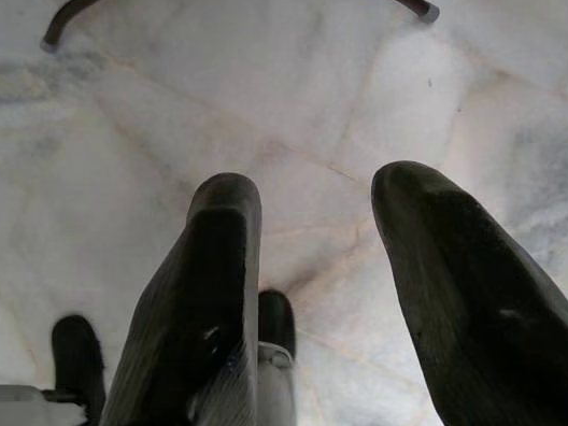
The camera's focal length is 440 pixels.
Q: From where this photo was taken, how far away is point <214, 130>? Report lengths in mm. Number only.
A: 676
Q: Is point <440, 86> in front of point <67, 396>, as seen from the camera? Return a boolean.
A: False
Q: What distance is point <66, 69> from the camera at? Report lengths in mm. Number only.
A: 699
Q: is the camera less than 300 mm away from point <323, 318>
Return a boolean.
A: False
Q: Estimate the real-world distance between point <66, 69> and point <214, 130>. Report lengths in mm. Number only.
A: 277
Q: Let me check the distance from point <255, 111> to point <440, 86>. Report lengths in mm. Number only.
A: 288
